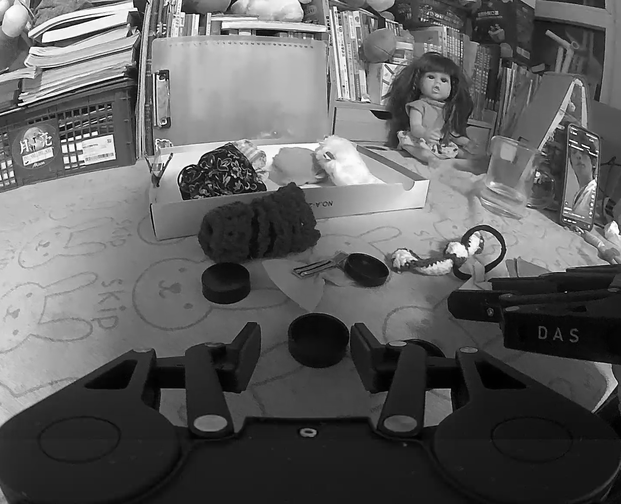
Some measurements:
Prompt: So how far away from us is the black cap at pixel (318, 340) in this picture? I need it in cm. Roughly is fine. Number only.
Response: 17

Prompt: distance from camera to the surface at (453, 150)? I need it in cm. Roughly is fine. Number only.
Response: 63

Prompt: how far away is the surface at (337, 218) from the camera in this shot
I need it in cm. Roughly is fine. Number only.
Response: 32

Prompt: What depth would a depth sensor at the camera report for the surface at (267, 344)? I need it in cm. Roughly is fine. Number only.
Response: 18

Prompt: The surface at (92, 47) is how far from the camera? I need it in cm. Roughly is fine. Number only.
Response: 34

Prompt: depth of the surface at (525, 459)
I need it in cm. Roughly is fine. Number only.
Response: 4

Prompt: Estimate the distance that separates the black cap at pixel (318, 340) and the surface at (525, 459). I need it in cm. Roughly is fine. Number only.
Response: 14

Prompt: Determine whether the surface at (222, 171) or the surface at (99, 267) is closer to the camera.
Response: surface at (99, 267)

